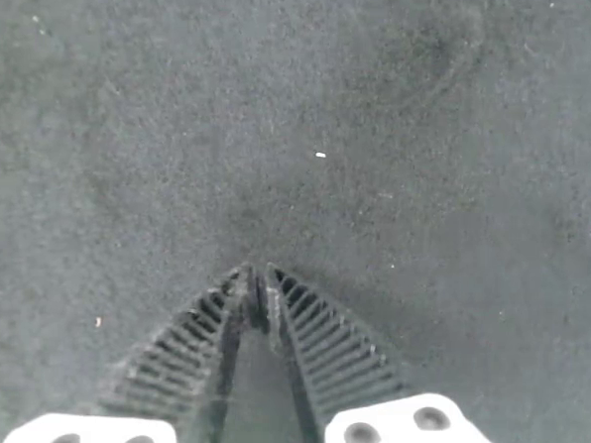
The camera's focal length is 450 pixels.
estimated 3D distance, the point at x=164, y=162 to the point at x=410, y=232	0.076 meters
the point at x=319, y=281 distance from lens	0.136 meters
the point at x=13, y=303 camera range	0.119 meters
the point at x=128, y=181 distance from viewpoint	0.122 meters
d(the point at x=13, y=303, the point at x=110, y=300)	0.024 meters
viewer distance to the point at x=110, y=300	0.124 meters
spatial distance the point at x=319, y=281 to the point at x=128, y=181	0.062 meters
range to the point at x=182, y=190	0.125 meters
